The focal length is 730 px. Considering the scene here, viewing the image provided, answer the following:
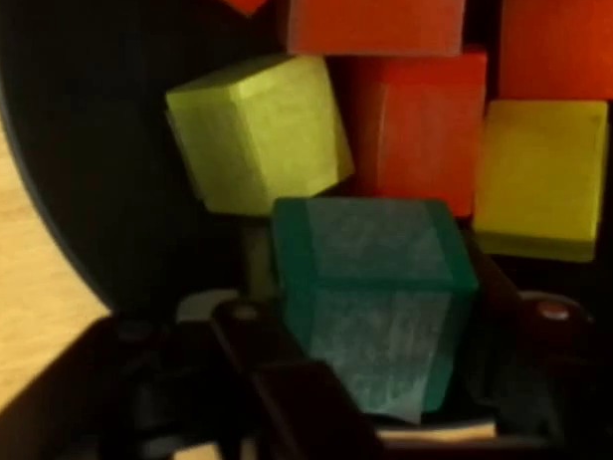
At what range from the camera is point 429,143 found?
6.91 inches

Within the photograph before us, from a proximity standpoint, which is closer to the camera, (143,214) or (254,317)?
(254,317)

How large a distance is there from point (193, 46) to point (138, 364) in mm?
107

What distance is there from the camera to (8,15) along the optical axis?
0.439ft

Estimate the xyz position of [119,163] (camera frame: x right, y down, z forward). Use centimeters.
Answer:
(-4.6, -1.6, 17.4)

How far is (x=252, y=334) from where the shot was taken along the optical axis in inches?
4.69

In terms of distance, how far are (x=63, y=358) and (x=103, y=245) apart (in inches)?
2.09

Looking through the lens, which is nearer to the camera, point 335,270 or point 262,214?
point 335,270

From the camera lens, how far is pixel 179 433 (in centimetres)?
11.8

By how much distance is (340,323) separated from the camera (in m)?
0.142

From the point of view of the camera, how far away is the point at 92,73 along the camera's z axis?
16.8cm

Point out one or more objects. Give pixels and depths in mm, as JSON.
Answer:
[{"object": "green cube-shaped toy block", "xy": [373, 255], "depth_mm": 147}]

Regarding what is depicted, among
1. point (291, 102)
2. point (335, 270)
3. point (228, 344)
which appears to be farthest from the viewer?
point (291, 102)

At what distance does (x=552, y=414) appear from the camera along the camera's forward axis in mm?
100

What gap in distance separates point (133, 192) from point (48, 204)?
34 millimetres

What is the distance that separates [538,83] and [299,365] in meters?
0.114

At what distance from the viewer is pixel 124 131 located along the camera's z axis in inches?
7.02

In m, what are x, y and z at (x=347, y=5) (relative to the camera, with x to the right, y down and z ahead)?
(0.009, -0.049, 0.159)
